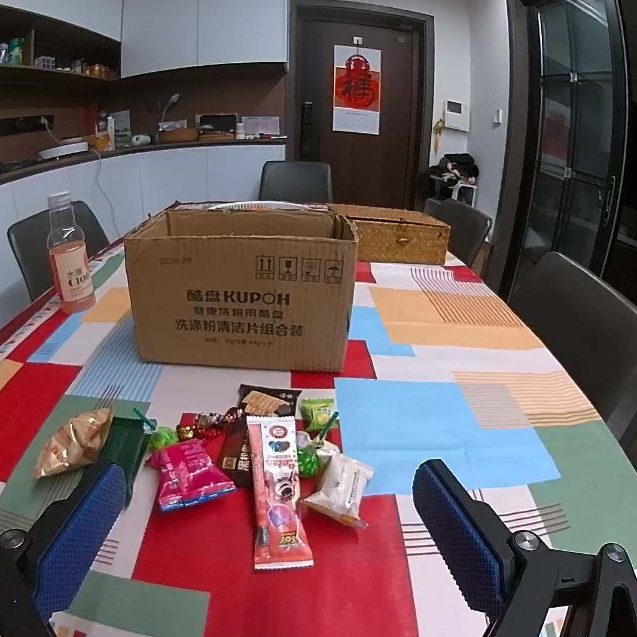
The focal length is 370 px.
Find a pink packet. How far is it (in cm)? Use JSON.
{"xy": [192, 480], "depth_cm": 25.5}
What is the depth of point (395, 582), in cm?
20.4
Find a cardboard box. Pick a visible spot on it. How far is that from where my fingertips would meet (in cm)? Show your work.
Where the fingertips would meet: pixel (272, 455), depth ≈ 12.9 cm
Cardboard box: pixel (245, 289), depth ≈ 35.3 cm
Ahead = object depth - fingertip depth = 35.3 - 12.9 = 22.4 cm
Right of the fingertips ≈ -2.4 cm
Down from the fingertips ≈ -9.9 cm
Straight-line distance = √(ahead² + right² + down²) = √(22.4² + (-2.4)² + (-9.9)²) = 24.6 cm
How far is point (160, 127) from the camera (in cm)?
198.8
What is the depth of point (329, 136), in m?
2.222
